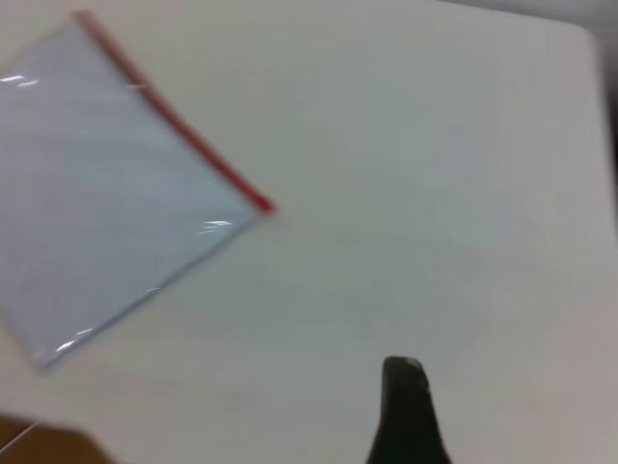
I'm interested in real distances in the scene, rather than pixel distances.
Q: How distant is point (608, 147) from point (398, 440)?
A: ~626 mm.
Q: What distance is point (608, 147) from the camera at?
A: ~624 mm.
Q: What depth would a depth sensor at the camera report for point (415, 71)?
A: ~663 mm.
Q: Looking at this photo, what's the depth of point (40, 260)?
A: ~510 mm.
Q: Measure how far point (40, 260) and point (91, 118) are from each other.
A: ~164 mm.
Q: Calculate the distance from point (597, 274) to point (415, 71).
A: ~289 mm.
Q: camera-to-point (144, 22) minus camera-to-point (398, 440)?
A: ~580 mm.
